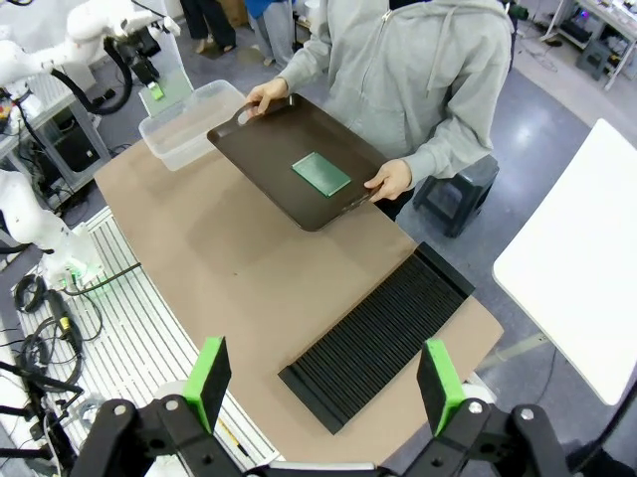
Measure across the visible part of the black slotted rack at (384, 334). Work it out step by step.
True size: about 17.8 cm
Opposite edges: (353, 309), (406, 364)
Apparent size = sqrt((406 - 353)^2 + (364 - 309)^2) = 76 px
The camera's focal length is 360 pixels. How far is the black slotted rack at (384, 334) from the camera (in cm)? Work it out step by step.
Distance from the camera = focal length * true size / apparent size = 360 * 17.8 / 76 = 84.3 cm
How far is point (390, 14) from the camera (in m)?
0.635
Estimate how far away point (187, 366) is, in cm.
89.7
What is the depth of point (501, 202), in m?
2.045
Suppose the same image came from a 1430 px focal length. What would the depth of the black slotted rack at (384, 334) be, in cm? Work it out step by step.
Distance from the camera = focal length * true size / apparent size = 1430 * 17.8 / 76 = 334.9 cm
